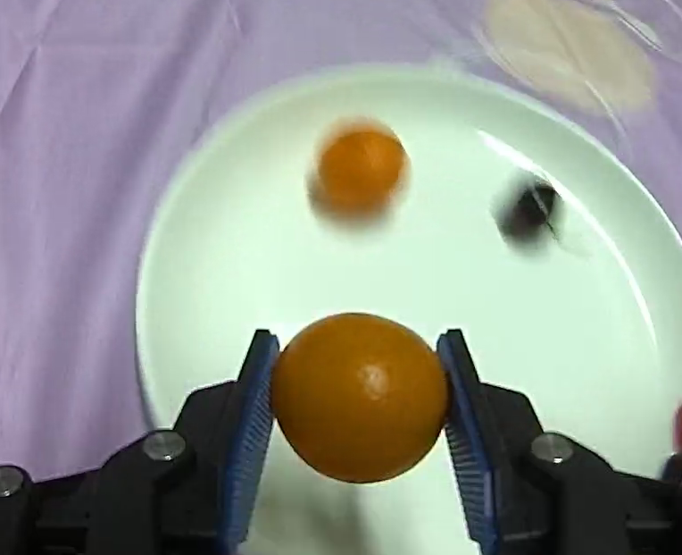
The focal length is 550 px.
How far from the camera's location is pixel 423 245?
25.2cm

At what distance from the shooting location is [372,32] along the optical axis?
33.9 cm

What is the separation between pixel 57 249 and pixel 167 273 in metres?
0.07

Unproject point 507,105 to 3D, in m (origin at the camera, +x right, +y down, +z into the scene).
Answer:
(0.090, -0.091, 0.275)

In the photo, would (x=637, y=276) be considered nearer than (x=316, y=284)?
No

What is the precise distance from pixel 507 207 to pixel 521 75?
0.435 ft

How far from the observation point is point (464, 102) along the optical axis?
0.905 ft

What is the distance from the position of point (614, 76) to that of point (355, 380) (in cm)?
37.4

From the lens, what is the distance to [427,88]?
0.27 m

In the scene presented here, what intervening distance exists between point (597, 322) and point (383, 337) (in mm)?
183

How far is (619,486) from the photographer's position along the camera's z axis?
0.235 feet

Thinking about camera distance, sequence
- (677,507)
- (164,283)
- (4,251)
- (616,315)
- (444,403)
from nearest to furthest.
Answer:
(677,507) < (444,403) < (164,283) < (4,251) < (616,315)

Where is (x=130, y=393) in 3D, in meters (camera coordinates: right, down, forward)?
(-0.081, 0.047, 0.200)

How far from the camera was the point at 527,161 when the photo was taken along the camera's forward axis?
0.28m

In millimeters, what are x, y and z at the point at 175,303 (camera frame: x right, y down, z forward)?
(-62, 11, 199)

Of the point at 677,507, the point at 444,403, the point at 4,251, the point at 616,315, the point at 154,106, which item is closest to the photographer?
the point at 677,507

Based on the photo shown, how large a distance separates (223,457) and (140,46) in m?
0.29

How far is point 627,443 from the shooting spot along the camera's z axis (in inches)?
8.44

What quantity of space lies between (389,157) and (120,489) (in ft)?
0.61

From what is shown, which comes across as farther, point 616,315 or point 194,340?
point 616,315

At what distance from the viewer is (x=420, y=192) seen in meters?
0.27

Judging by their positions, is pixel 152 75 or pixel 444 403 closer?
pixel 444 403

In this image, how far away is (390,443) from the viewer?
0.10m
